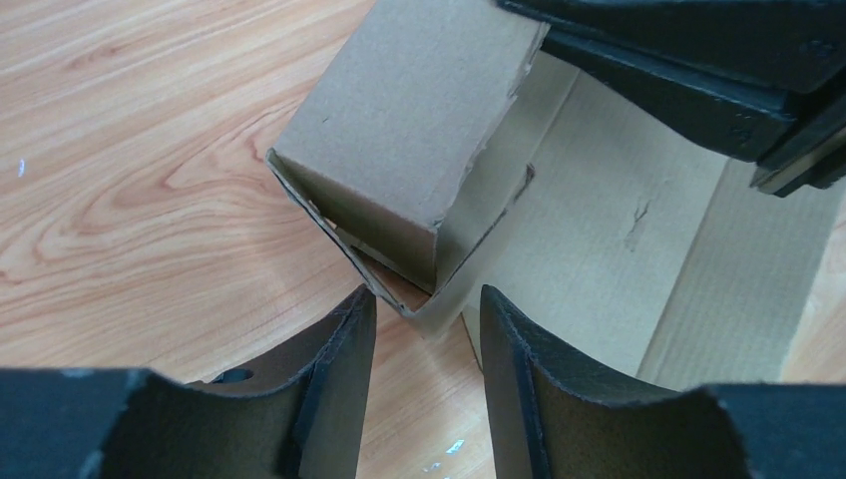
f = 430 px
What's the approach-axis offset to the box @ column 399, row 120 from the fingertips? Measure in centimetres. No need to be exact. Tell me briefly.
1 cm more.
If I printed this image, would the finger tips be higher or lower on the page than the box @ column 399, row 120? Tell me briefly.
In the image, the finger tips appear lower than the box @ column 399, row 120.
